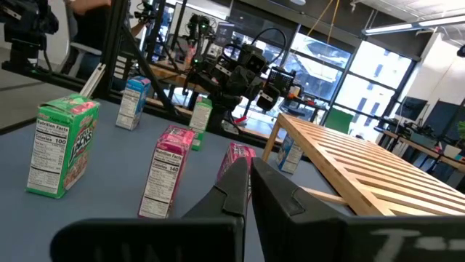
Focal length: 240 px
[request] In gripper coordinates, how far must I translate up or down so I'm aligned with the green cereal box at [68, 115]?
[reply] Down 2.1 centimeters.
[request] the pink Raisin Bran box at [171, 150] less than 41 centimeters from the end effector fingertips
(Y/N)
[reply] Y.
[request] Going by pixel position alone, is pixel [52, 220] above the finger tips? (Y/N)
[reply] N.
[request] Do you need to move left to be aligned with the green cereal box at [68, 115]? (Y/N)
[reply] Y.
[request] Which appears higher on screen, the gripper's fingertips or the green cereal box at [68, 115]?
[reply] The green cereal box at [68, 115].
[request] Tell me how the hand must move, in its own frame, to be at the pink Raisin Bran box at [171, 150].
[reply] Left 8.2 centimeters, down 6.6 centimeters, forward 16.9 centimeters.
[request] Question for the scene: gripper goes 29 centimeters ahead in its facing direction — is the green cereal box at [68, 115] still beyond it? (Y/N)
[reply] N.
